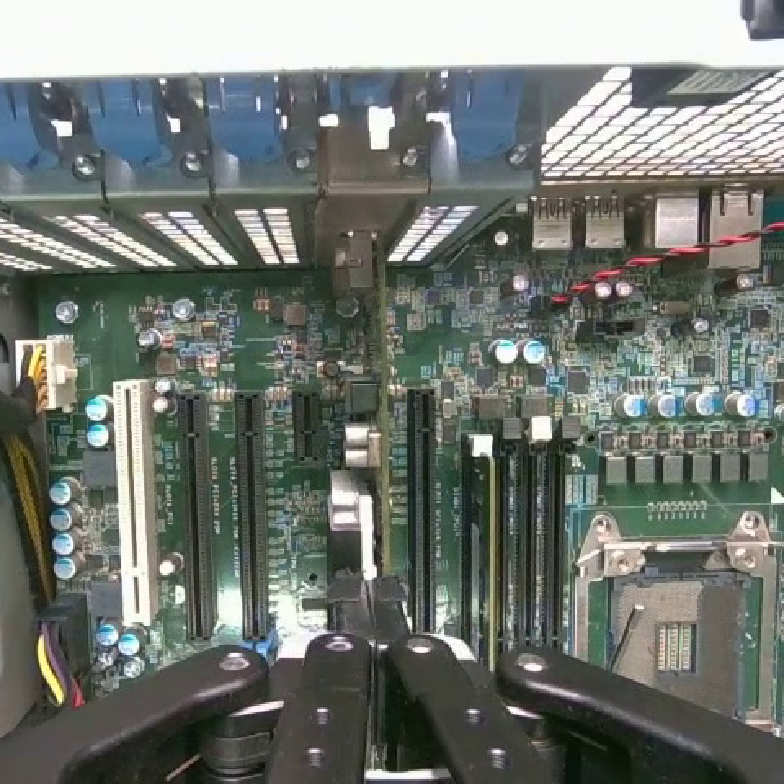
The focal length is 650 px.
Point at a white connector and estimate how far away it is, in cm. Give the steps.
Location: (131, 396)
Opposite edges: (132, 379), (140, 623)
Size in the image = sqrt((140 - 132)**2 + (623 - 379)**2) = 244 px
True size ~ 8.5 cm
Depth = focal length * true size / size in the image = 650 * 8.5 / 244 = 22.6 cm
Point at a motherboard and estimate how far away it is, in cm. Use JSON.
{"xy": [570, 472], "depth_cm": 23.5}
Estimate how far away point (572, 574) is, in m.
0.237
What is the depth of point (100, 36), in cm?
7.9
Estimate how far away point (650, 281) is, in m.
0.231
